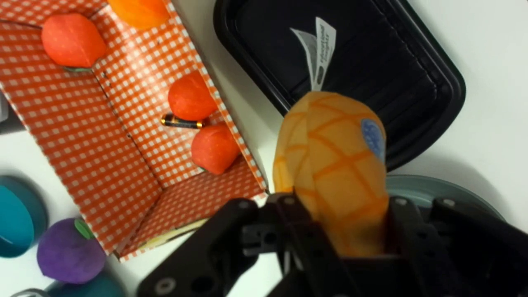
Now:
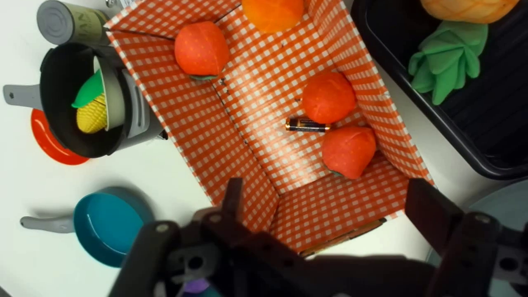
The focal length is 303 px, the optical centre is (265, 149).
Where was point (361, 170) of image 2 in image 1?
[223, 166]
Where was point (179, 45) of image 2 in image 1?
[44, 35]
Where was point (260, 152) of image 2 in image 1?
[143, 146]
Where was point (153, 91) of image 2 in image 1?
[7, 79]
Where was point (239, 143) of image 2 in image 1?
[119, 136]
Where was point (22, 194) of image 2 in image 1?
out of view
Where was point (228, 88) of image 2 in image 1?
[110, 81]
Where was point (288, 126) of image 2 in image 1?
[163, 121]
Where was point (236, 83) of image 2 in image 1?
[117, 77]
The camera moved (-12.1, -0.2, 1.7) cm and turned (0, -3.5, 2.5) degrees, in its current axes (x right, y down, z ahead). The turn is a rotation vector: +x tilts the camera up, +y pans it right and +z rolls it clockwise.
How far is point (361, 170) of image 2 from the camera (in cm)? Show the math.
Same point in image 1: (223, 166)
Lens distortion: small
Without the rotation = (223, 166) rotated by (0, 3.5, -2.5) degrees = (242, 167)
Parallax in x = 242 - 361 = -119 px
Pixels from centre = 242 - 265 = -23 px
Depth = (focal length · move right - pixels from centre · move ahead) / parallax = (303 · (-12.1) - (-23) · 1.7) / (-119) = (-3666.3 - (-39.1)) / (-119) = -3627.2 / (-119) = 30.5 cm
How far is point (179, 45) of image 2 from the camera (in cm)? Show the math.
Same point in image 1: (44, 35)
Lens distortion: small
Without the rotation = (44, 35) rotated by (0, 3.5, -2.5) degrees = (67, 49)
Parallax in x = 67 - 179 = -112 px
Pixels from centre = 67 - 265 = -198 px
Depth = (focal length · move right - pixels from centre · move ahead) / parallax = (303 · (-12.1) - (-198) · 1.7) / (-112) = (-3666.3 - (-336.6)) / (-112) = -3329.7 / (-112) = 29.7 cm
